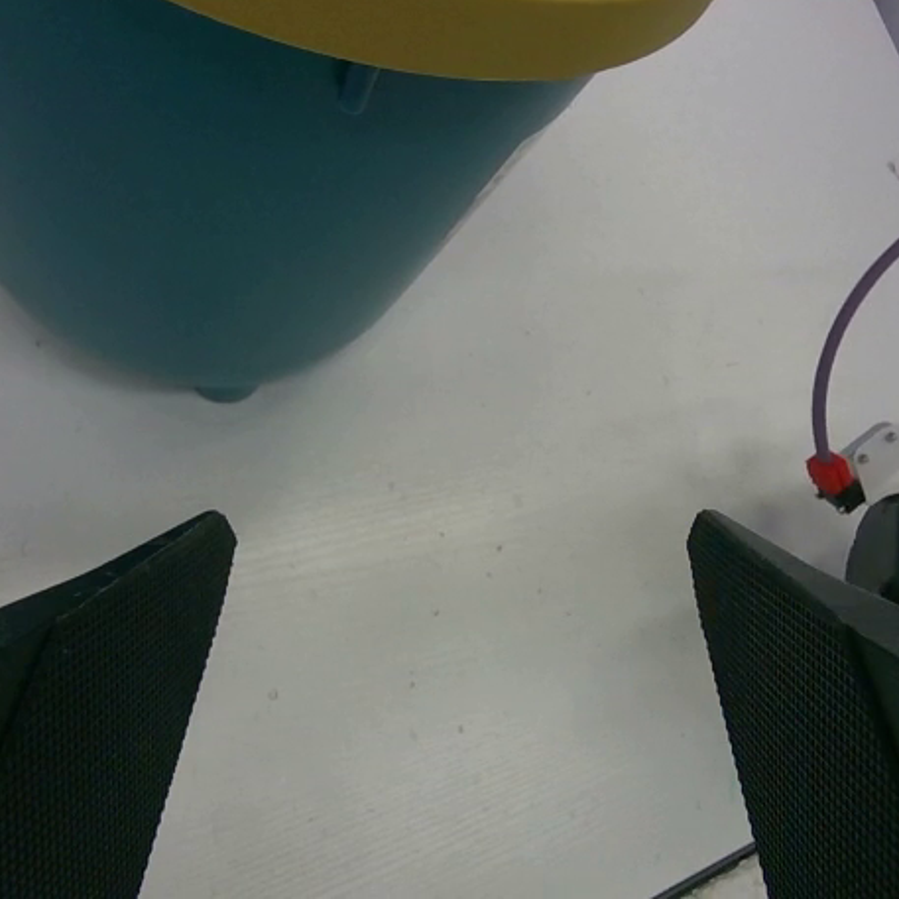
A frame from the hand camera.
In the direction the fingers point, how far is the bin seen at (211, 156) ahead of the jaws? Report lengths in centimeters. Format: JSON -> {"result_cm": 8.5}
Is the bin seen at (211, 156) to the gripper's left or to its right? Format: JSON -> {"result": "left"}
